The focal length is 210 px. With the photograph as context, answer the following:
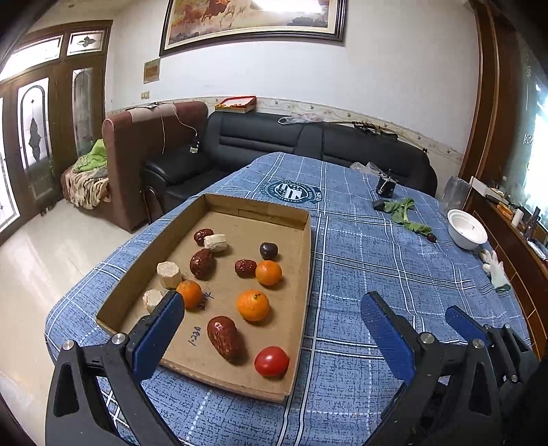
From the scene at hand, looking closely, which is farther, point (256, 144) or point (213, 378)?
point (256, 144)

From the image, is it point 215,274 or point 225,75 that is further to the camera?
point 225,75

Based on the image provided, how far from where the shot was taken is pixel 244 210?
39.0 centimetres

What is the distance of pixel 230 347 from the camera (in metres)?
0.17

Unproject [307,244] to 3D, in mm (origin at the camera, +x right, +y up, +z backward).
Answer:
(51, -20, -312)

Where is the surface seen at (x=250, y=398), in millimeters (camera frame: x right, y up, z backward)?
(-20, -154, -149)

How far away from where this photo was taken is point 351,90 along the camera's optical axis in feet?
4.14

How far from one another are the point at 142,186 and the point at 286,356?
5.229 ft

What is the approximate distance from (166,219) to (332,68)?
1624 mm

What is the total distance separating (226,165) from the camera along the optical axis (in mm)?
1516

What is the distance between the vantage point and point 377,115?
128.8 cm

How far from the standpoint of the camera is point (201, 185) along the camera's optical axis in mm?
1318

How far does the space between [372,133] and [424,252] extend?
1.24m

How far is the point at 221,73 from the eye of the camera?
4.858 ft

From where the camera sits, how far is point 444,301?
261 mm

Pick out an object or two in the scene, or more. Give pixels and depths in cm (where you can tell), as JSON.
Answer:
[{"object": "dark plum", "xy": [268, 250], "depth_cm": 30.3}, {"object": "tomato", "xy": [272, 361], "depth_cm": 16.3}, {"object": "shallow cardboard tray", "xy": [306, 240]}]

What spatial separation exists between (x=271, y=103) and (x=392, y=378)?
182.5cm

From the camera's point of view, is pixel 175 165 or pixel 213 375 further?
pixel 175 165
